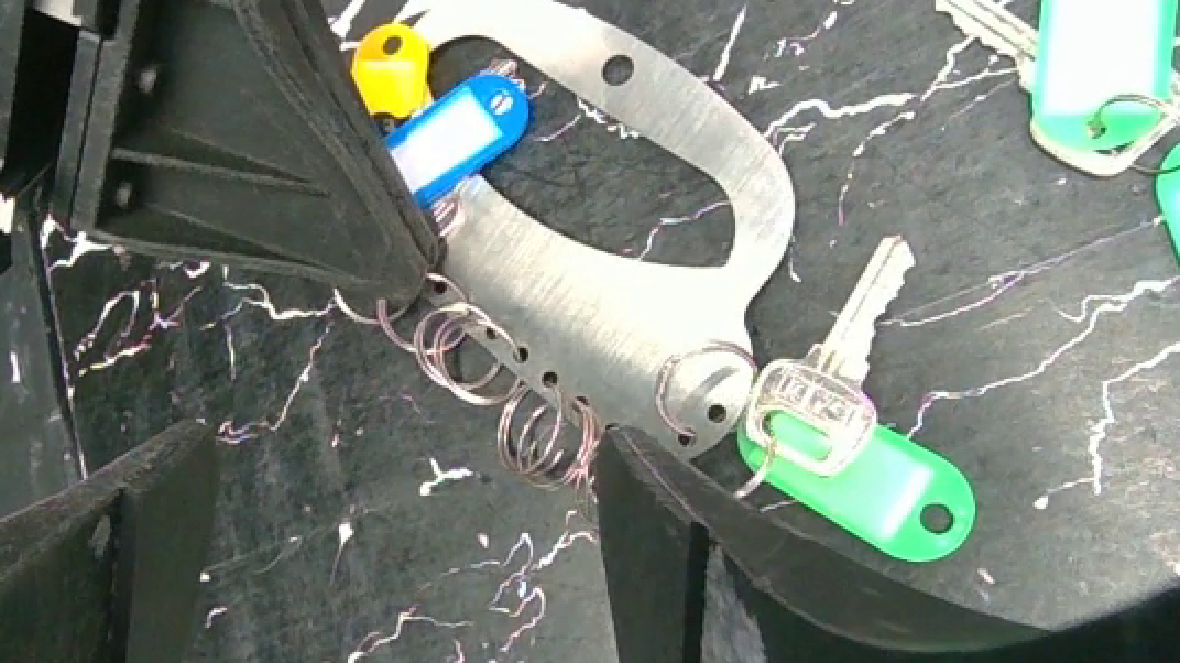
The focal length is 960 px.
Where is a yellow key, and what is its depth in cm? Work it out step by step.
Location: (392, 51)
Opposite edges: (387, 25), (395, 117)
Size in pixels = sqrt((395 - 387)**2 + (117 - 25)**2) = 92 px
Physical size ~ 2.6 cm
Depth = focal length * physical size / size in pixels = 960 * 2.6 / 92 = 27.1 cm
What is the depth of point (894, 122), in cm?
20.4
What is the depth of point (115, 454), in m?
0.31
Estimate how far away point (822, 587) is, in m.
0.08
